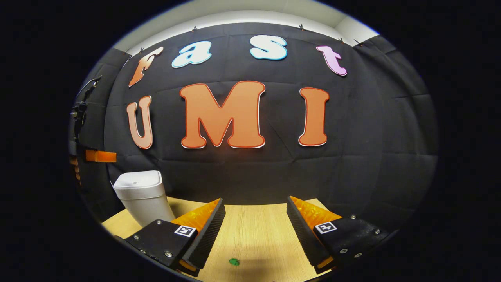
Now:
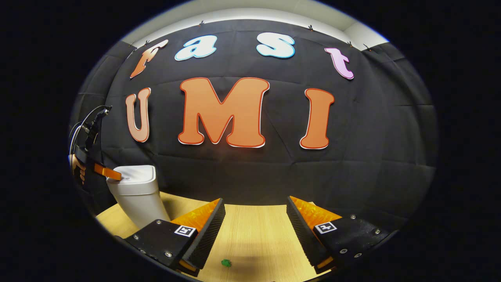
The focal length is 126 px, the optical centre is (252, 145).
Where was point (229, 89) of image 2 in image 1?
[227, 93]
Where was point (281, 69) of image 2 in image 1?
[275, 71]
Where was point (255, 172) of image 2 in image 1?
[257, 171]
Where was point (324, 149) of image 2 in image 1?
[323, 145]
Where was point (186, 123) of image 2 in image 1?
[188, 129]
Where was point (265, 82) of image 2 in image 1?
[261, 84]
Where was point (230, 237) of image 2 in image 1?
[237, 238]
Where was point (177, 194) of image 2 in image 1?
[184, 197]
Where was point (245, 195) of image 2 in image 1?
[249, 194]
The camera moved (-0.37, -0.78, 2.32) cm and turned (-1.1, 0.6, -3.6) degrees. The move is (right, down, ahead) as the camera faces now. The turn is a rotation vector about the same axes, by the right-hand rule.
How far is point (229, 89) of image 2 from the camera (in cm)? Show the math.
Same point in image 1: (227, 93)
Lens distortion: too large to triangulate
Depth by eye ≈ 49.5 cm
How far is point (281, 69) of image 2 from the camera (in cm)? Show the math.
Same point in image 1: (275, 71)
Lens distortion: too large to triangulate
Depth by eye ≈ 49.6 cm
